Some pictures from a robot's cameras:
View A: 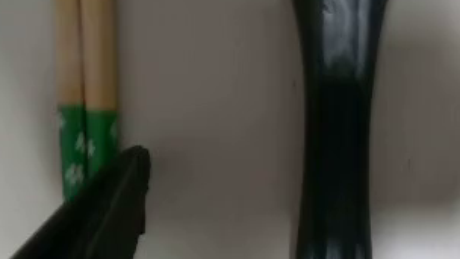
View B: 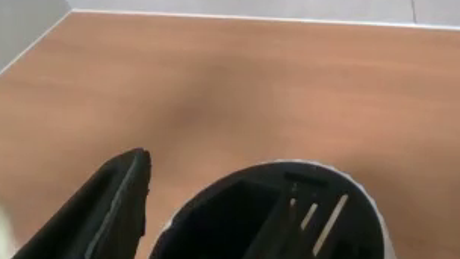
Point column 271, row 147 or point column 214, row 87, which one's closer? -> point column 271, row 147
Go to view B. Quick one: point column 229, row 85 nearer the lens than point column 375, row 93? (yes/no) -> No.
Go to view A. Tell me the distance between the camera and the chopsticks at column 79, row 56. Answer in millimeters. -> 137
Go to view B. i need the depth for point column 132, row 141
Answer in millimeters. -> 734
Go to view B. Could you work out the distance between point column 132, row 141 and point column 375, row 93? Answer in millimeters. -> 347
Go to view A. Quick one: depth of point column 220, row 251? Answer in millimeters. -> 146
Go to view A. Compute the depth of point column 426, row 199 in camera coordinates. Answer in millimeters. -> 140
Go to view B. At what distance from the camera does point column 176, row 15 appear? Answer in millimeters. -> 992
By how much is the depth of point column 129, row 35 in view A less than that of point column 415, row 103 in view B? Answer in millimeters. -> 453
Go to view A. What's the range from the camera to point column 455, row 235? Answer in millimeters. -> 142
